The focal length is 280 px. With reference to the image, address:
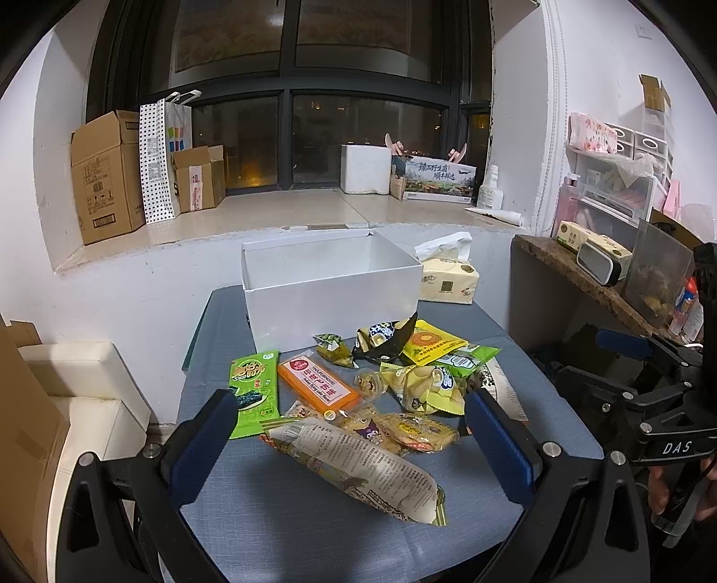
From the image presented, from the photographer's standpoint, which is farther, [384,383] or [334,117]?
[334,117]

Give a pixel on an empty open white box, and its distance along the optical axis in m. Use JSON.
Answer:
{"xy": [331, 305], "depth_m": 0.412}

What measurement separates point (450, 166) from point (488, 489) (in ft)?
3.21

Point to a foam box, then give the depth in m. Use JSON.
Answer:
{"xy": [365, 168], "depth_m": 0.874}

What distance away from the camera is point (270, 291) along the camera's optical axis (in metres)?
0.36

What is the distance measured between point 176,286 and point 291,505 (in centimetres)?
55.7

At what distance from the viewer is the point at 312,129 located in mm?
917

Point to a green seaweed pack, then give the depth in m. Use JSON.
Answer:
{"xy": [252, 390], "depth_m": 0.335}

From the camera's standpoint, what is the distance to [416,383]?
310 mm

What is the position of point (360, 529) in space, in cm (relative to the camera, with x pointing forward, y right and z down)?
(21.0, 0.8, 21.7)

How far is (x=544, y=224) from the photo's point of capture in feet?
2.37

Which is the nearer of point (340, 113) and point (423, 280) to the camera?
point (423, 280)

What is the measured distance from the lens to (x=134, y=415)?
0.63m

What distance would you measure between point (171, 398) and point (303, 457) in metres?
0.78

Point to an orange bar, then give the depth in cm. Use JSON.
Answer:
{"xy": [316, 381], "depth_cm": 35.5}

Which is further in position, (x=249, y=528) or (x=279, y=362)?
(x=279, y=362)

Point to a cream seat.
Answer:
(75, 403)

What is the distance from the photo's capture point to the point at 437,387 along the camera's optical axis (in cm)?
30.3

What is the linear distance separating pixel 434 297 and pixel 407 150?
82.7cm

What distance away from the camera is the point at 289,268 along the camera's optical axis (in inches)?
22.37

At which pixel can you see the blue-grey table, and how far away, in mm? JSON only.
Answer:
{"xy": [287, 528], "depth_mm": 205}

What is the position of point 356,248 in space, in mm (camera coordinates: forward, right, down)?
(605, 8, -139)

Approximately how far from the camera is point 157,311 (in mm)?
580
